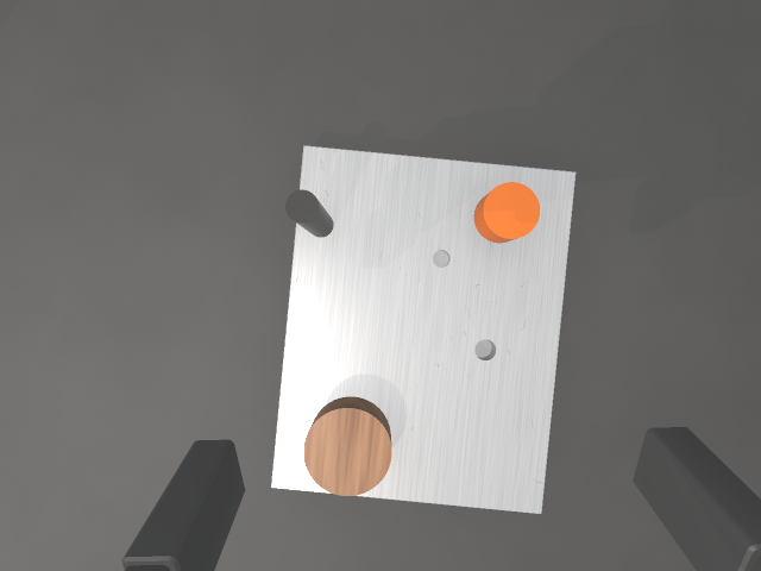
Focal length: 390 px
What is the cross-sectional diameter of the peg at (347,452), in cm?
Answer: 3.8
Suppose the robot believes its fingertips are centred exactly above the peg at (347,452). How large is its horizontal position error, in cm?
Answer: 4.0
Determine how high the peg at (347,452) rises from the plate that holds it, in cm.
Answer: 1.6
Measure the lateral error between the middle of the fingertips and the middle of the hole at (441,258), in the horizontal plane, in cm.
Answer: 5.7
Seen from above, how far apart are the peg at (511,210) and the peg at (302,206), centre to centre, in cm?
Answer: 8.4
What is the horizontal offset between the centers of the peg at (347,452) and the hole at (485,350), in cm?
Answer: 7.6
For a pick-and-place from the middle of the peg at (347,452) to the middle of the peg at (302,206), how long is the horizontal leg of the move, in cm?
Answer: 10.1
